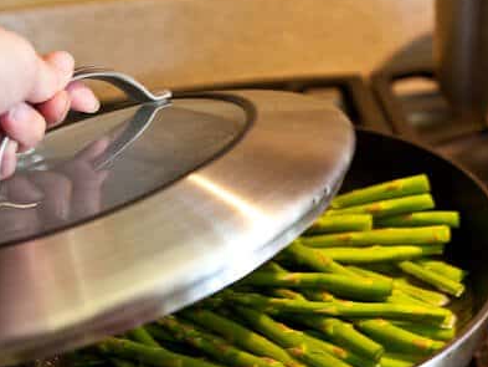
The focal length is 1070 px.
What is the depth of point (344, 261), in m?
0.693
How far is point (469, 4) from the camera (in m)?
0.805
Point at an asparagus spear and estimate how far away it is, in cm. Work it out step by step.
Pixel: (342, 307)
Edges: (222, 295), (451, 315)
Size in the image = sqrt((451 - 222)^2 + (315 - 295)^2) = 230 px
True size: about 13.9 cm
Distance = focal length * true size / size in the image = 1070 * 13.9 / 230 = 64.7 cm
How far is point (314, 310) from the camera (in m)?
0.647
